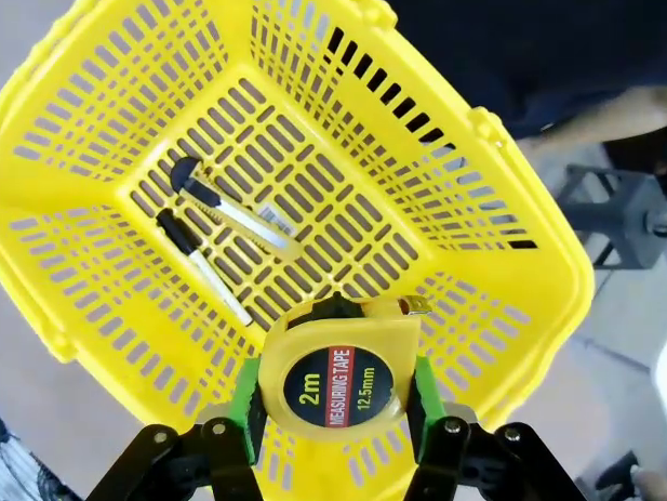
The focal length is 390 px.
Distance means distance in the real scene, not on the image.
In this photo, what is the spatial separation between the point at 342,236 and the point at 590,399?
1.400 ft

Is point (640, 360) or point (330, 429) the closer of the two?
point (330, 429)

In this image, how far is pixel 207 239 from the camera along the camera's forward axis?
0.358 metres

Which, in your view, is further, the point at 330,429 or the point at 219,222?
the point at 219,222

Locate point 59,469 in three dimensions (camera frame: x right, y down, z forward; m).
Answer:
(-0.363, 0.288, 0.367)

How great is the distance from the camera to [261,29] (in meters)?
0.270

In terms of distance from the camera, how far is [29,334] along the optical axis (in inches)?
13.80

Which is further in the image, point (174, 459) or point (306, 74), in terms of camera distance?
point (306, 74)

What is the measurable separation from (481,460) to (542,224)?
16.3 cm

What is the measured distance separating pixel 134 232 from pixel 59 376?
0.210 meters

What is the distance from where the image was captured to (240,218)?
1.145 feet

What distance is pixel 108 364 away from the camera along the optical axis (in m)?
0.190

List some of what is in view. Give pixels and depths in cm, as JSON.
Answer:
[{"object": "white barrel", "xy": [202, 268], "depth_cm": 35.0}, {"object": "small round yellow tape measure", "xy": [334, 371], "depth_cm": 11.8}, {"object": "yellow-and-black utility knife", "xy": [237, 213], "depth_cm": 34.9}]

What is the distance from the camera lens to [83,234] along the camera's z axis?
0.854 feet

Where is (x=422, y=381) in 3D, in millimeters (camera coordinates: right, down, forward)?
(28, 42, 118)

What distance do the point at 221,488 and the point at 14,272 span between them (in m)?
0.196

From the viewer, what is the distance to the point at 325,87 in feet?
0.913

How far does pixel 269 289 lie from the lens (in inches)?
14.66
